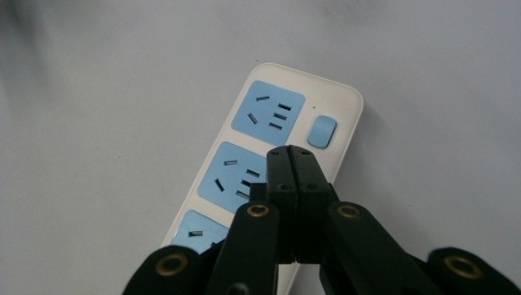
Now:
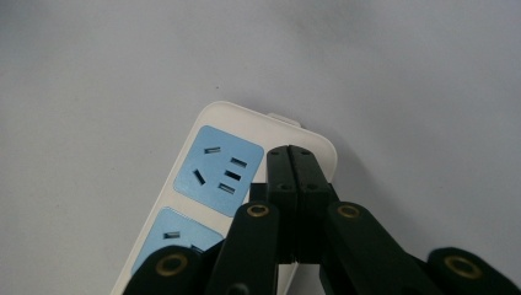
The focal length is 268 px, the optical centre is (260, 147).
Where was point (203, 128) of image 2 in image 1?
[255, 82]
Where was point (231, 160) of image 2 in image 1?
[278, 105]
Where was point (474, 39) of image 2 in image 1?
[471, 22]
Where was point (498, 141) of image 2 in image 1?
[490, 99]
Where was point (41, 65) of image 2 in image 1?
[102, 44]
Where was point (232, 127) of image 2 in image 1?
[279, 81]
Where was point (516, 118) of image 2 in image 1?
[505, 81]
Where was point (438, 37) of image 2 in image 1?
[441, 21]
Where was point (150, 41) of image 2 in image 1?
[198, 24]
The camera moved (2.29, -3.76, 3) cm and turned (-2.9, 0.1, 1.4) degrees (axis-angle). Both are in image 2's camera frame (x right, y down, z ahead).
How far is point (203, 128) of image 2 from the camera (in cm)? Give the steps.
Match in image 1: (255, 82)
Lens distortion: small
Without the rotation = (255, 82) rotated by (2.9, -0.1, -1.4) degrees = (253, 68)
Parallax in y = 68 - 128 = -60 px
Pixels from centre = 68 - 147 = -79 px
Depth = (focal length × move down - pixels from centre × move ahead) / parallax = (268 × (-3.76) - (-79) × 3) / (-60) = (-1007.68 - (-237)) / (-60) = -770.68 / (-60) = 12.8 cm
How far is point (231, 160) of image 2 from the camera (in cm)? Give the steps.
Match in image 1: (278, 105)
Lens distortion: small
Without the rotation = (278, 105) rotated by (2.9, -0.1, -1.4) degrees = (276, 91)
Parallax in y = 91 - 160 = -69 px
Pixels from centre = 91 - 147 = -56 px
Depth = (focal length × move down - pixels from centre × move ahead) / parallax = (268 × (-3.76) - (-56) × 3) / (-69) = (-1007.68 - (-168)) / (-69) = -839.68 / (-69) = 12.2 cm
